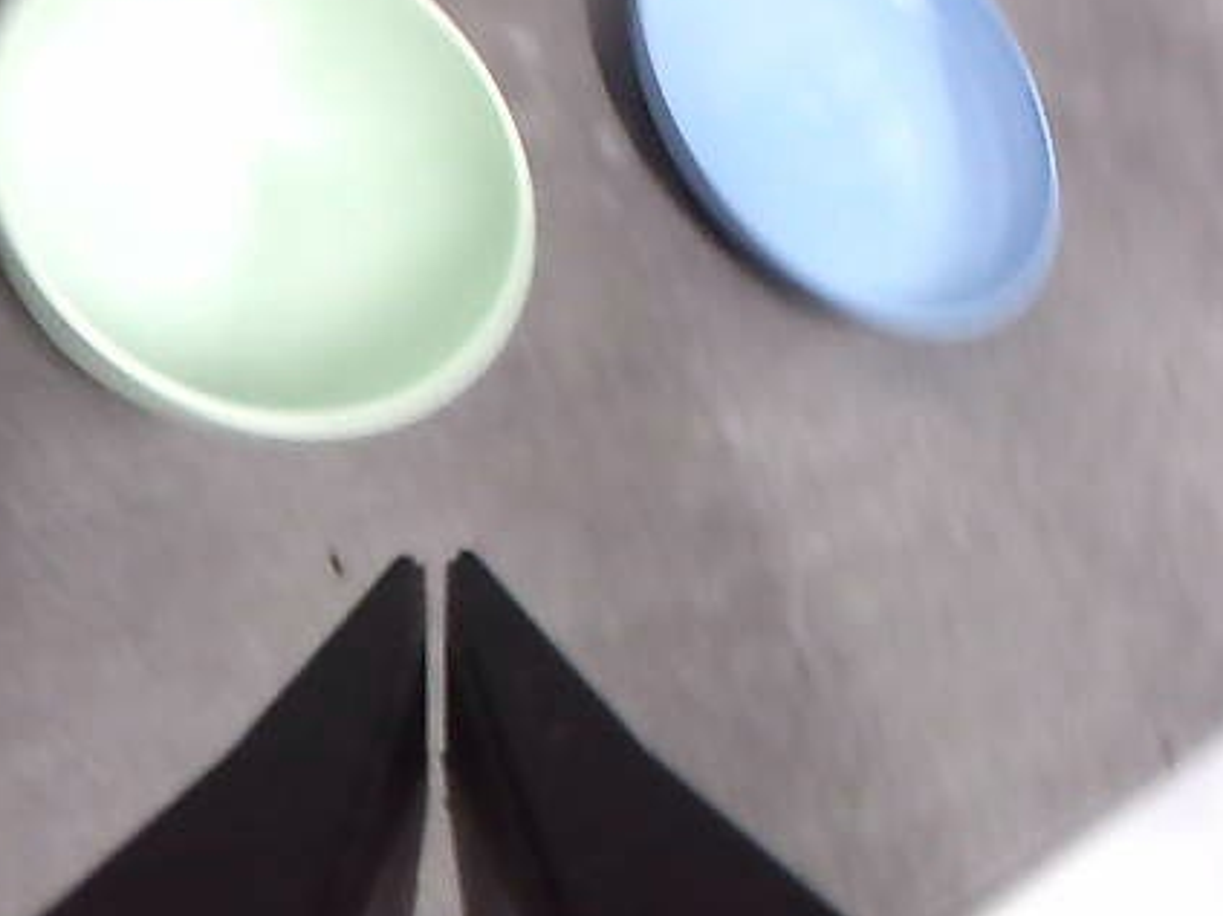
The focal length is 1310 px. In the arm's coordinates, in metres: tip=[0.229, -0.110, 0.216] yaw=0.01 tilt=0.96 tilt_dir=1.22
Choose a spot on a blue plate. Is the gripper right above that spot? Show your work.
Blue plate: pixel (837, 82)
Spot straight below the gripper: (24, 835)
Offset right in the picture ≈ 0.263 m
Offset up in the picture ≈ 0.277 m
Picture right, in the arm's axes = (cos(yaw), sin(yaw)) = (cos(0.01), sin(0.01)) = (1.000, 0.010)
Picture up, in the arm's axes = (-sin(yaw), cos(yaw)) = (-0.010, 1.000)
Move = offset right · picture right + offset up · picture up = 0.263 · (1.000, 0.010) + 0.277 · (-0.010, 1.000) = (0.260, 0.280) m
Goal = tip + move = (0.229, -0.110) + (0.260, 0.280) = (0.489, 0.170) m
Distance to move = √(0.260² + 0.280²) = 0.382 m
Lined up (within 0.02 m)? 0.382 ≥ 0.02, so no
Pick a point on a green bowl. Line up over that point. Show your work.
Green bowl: pixel (258, 183)
Spot straight below the gripper: (24, 835)
Offset right in the picture ≈ 0.034 m
Offset up in the picture ≈ 0.162 m
Picture right, in the arm's axes = (cos(yaw), sin(yaw)) = (cos(0.01), sin(0.01)) = (1.000, 0.010)
Picture up, in the arm's axes = (-sin(yaw), cos(yaw)) = (-0.010, 1.000)
Move = offset right · picture right + offset up · picture up = 0.034 · (1.000, 0.010) + 0.162 · (-0.010, 1.000) = (0.032, 0.162) m
Goal = tip + move = (0.229, -0.110) + (0.032, 0.162) = (0.261, 0.052) m
Distance to move = √(0.032² + 0.162²) = 0.165 m
Lined up before moving (within 0.02 m)? 0.165 ≥ 0.02, so no
